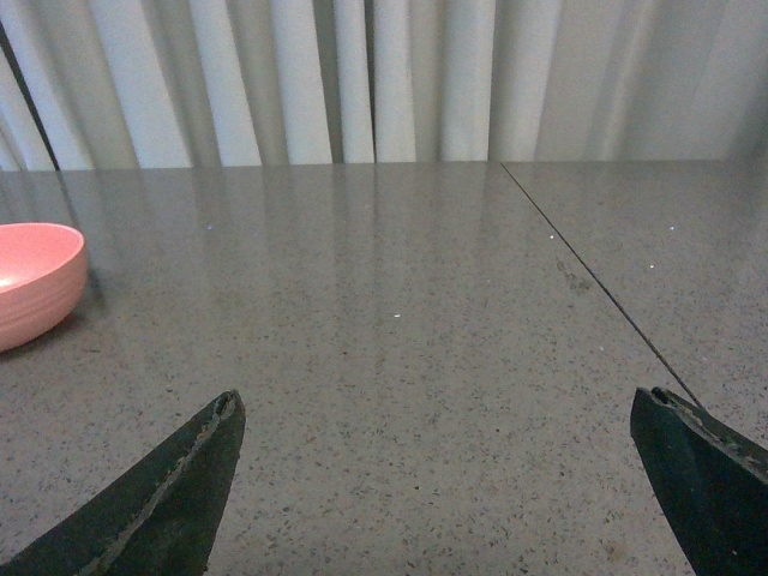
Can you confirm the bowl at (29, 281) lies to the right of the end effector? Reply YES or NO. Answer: NO.
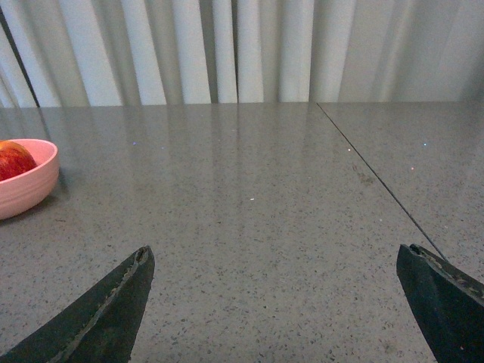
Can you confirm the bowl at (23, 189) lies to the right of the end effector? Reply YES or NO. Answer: NO.
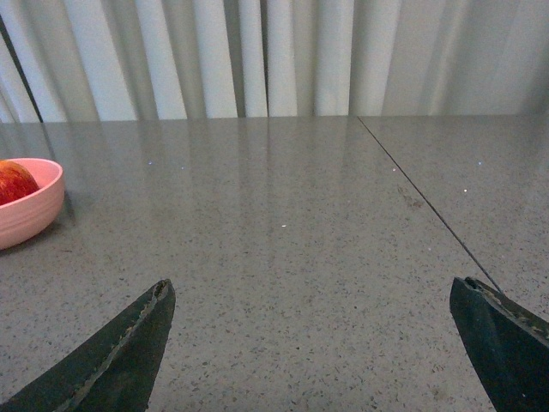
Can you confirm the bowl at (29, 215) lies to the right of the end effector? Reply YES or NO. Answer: NO.
